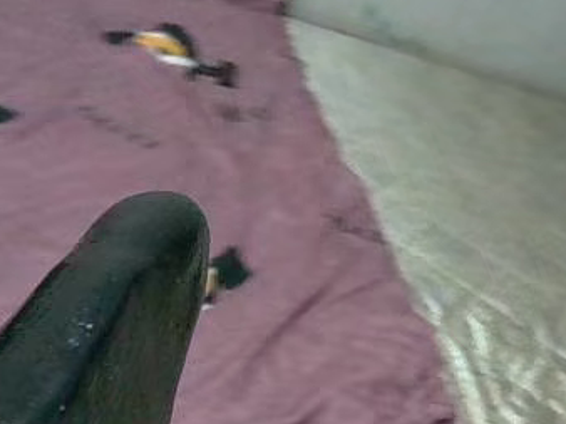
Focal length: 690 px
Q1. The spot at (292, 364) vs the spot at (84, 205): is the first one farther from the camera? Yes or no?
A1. No.

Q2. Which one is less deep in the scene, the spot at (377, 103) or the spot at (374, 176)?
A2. The spot at (374, 176).

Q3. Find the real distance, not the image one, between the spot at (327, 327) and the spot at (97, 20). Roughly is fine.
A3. 598 millimeters.

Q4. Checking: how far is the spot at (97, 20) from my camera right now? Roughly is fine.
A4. 984 millimeters.

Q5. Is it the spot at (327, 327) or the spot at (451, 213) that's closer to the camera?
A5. The spot at (327, 327).

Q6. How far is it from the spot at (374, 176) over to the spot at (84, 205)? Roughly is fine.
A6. 400 millimeters.

